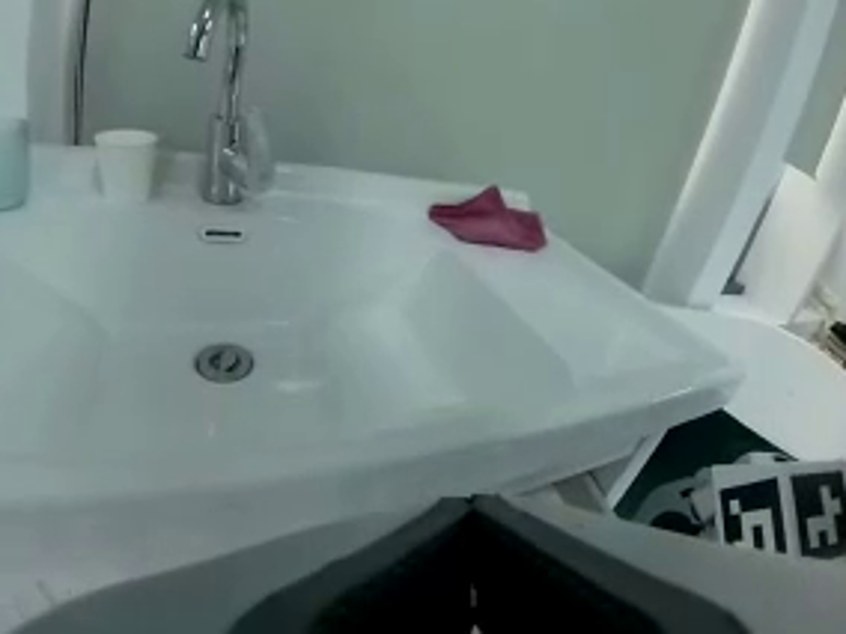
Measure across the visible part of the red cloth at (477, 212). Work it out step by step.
Real span ≈ 19.0 cm
Endpoints: (430, 205), (539, 223)
Apparent span = sqrt((539 - 430)^2 + (223 - 205)^2) = 110 px
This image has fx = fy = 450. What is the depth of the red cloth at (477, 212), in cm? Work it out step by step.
Distance from the camera = focal length * real span / apparent span = 450 * 19.0 / 110 = 77.7 cm
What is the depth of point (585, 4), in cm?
89.4
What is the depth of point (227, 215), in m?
0.519
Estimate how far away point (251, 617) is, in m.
0.052
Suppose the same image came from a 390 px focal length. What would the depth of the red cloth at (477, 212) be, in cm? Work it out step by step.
Distance from the camera = focal length * real span / apparent span = 390 * 19.0 / 110 = 67.4 cm
